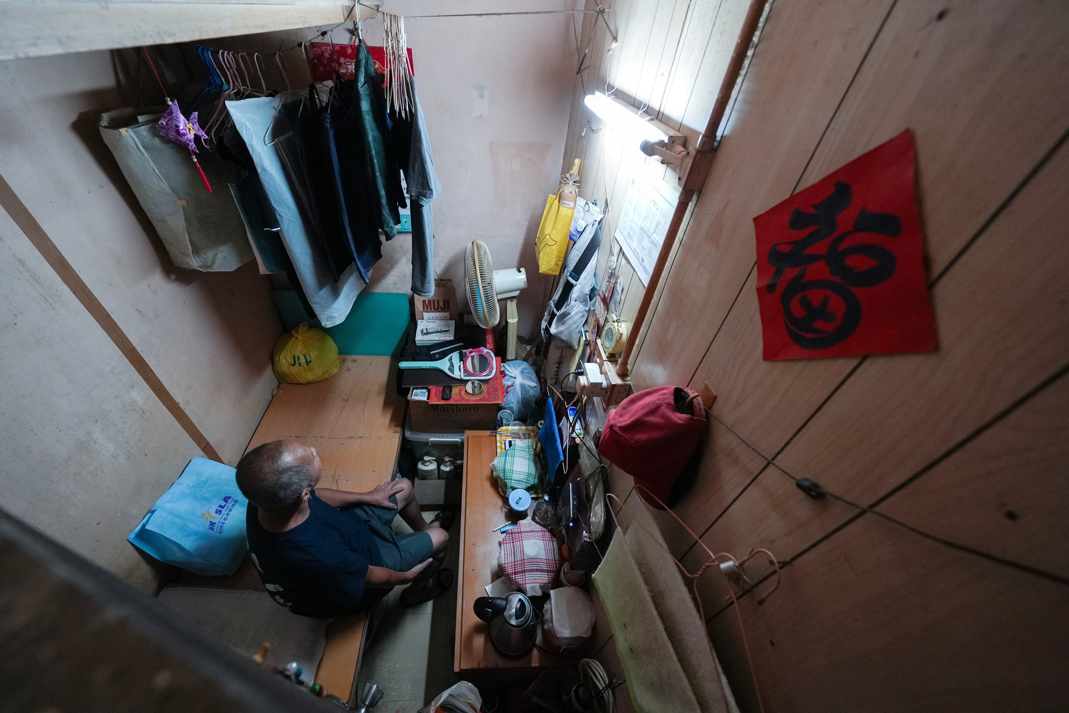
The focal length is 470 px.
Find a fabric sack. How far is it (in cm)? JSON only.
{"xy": [178, 193], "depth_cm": 130.5}
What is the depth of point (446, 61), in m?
1.71
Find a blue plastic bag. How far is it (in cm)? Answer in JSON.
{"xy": [197, 522], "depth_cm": 140.8}
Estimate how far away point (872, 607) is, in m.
0.64
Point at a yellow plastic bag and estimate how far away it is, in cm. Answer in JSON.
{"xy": [557, 223], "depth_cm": 171.9}
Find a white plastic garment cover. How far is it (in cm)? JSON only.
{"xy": [289, 212], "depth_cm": 137.8}
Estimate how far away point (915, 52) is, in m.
0.61
